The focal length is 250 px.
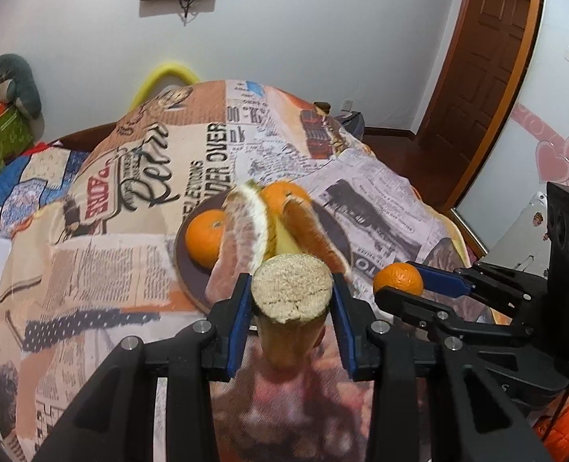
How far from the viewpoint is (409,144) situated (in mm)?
2079

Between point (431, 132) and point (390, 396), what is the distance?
7.986 ft

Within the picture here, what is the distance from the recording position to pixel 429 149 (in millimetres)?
1942

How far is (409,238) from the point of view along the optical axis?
1.155ft

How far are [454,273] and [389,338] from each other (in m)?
0.121

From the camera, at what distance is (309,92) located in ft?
4.958

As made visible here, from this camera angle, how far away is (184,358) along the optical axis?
0.210 feet

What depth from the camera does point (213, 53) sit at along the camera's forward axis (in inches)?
43.17

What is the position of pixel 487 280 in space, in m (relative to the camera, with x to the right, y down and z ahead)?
(0.148, 0.039, 0.135)

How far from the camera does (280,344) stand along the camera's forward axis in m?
0.126

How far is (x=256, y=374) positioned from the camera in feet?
0.607

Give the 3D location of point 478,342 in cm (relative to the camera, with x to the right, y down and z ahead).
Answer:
(10.1, 6.1, 9.1)

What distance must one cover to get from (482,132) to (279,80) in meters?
1.607

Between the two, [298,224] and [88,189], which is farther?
[88,189]

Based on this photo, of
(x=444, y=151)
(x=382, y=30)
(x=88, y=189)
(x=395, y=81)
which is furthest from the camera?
(x=444, y=151)

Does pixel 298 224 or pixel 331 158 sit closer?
pixel 298 224

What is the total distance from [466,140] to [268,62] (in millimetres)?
1652

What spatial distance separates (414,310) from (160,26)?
4.979 feet

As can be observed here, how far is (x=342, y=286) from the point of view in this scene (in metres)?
0.108

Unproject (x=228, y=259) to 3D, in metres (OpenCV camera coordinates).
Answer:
(-0.048, 0.025, 0.210)

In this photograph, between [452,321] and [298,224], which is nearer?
[452,321]

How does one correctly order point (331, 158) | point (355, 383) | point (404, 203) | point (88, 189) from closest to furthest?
point (355, 383) < point (88, 189) < point (404, 203) < point (331, 158)

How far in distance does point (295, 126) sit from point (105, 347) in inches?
21.86
